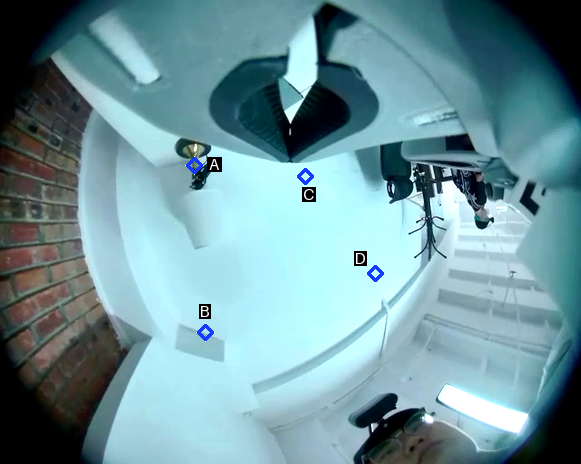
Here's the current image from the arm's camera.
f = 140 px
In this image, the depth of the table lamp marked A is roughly 40.7cm.
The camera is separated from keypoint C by 71.5cm.
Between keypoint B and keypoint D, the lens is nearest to keypoint B.
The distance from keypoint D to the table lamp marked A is 137.5cm.
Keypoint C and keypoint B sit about 98.0cm from each other.
